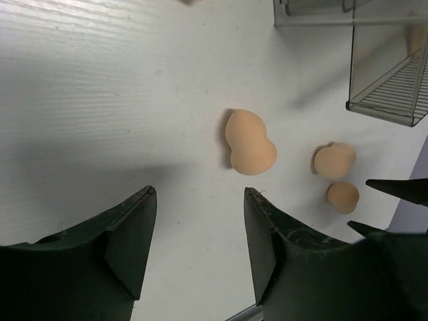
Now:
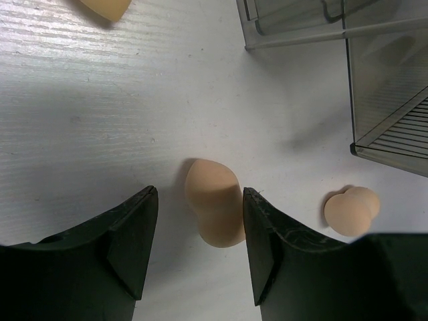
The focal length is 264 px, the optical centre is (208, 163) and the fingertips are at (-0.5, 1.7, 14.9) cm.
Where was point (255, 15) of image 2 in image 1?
[285, 0]
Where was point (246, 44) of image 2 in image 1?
[275, 22]
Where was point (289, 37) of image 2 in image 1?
[311, 19]
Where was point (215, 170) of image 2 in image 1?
[250, 117]
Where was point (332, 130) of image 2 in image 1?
[326, 94]
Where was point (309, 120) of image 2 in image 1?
[311, 85]
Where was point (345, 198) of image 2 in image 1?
[330, 151]
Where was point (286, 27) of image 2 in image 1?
[310, 12]
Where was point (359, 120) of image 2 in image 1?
[354, 83]
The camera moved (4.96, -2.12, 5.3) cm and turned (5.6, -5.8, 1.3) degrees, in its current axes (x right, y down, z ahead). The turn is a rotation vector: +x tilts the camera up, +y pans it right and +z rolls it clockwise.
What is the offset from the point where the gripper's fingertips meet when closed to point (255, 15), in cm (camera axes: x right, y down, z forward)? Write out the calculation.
In image 1: (285, 0)
Lens distortion: small
Corrected for the turn = (285, 0) rotated by (-5.6, 5.8, -1.3) degrees = (306, 27)
Shift in x = 306 - 255 = 51 px
Pixels from centre = 306 - 208 = 98 px
Depth = (focal length * move right - pixels from centre * move ahead) / shift = (264 * 4.96 - 98 * 5.3) / 51 = (1309.44 - 519.4) / 51 = 790.04 / 51 = 15.5 cm
Right of the camera = (x - centre x) * depth / focal length = (255 - 208) * 15.5 / 264 = 2.8 cm
Down from the camera = (y - centre y) * depth / focal length = (15 - 163) * 15.5 / 264 = -8.7 cm
Offset = (right, down, depth) - fingertips = (2.8, -8.7, 15.5) - (-0.5, 1.7, 14.9) = (3.3, -10.4, 0.6) cm
Between the fingers? no
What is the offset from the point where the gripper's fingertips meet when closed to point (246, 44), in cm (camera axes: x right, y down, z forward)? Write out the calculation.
In image 1: (275, 22)
Lens distortion: small
Corrected for the turn = (275, 22) rotated by (-5.6, 5.8, -1.3) degrees = (298, 48)
Shift in x = 298 - 246 = 52 px
Pixels from centre = 298 - 208 = 90 px
Depth = (focal length * move right - pixels from centre * move ahead) / shift = (264 * 4.96 - 90 * 5.3) / 52 = (1309.44 - 477) / 52 = 832.44 / 52 = 16.0 cm
Right of the camera = (x - centre x) * depth / focal length = (246 - 208) * 16.0 / 264 = 2.3 cm
Down from the camera = (y - centre y) * depth / focal length = (44 - 163) * 16.0 / 264 = -7.2 cm
Offset = (right, down, depth) - fingertips = (2.3, -7.2, 16.0) - (-0.5, 1.7, 14.9) = (2.8, -8.9, 1.1) cm
Between the fingers? no
